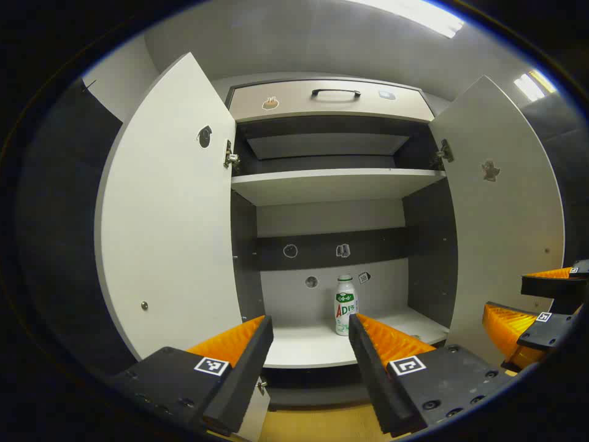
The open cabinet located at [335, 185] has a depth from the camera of 43.3 cm.
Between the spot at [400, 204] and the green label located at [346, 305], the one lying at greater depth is the spot at [400, 204].
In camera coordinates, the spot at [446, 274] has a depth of 35.3 cm.
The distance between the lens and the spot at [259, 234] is 60.8 cm.
